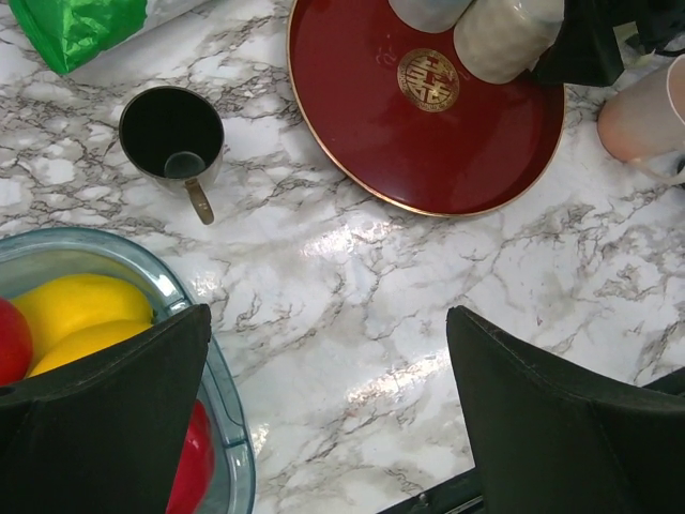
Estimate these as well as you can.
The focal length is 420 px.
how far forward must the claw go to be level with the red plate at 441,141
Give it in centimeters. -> 28.8
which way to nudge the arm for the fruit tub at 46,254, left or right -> left
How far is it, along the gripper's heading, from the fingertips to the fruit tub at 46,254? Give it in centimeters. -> 8.9
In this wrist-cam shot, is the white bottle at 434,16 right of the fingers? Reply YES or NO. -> YES
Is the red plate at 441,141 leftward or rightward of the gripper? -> right
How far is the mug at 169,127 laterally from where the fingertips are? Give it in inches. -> left by 5.0
